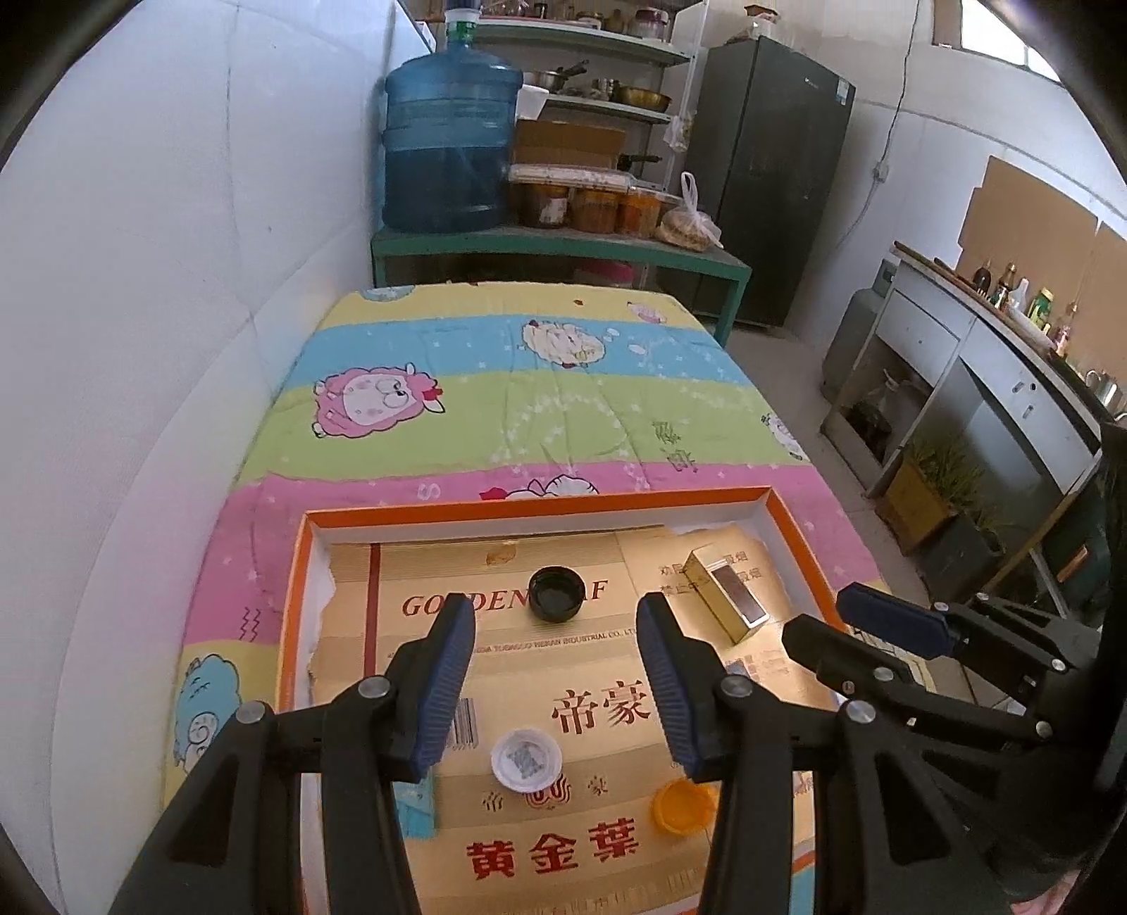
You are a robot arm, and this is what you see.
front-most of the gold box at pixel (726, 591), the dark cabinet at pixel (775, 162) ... gold box
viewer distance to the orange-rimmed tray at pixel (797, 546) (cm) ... 25.0
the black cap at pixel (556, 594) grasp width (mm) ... 31
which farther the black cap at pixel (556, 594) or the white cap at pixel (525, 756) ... black cap
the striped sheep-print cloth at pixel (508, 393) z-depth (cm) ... 36.5
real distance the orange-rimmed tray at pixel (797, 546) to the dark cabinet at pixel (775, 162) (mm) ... 1920
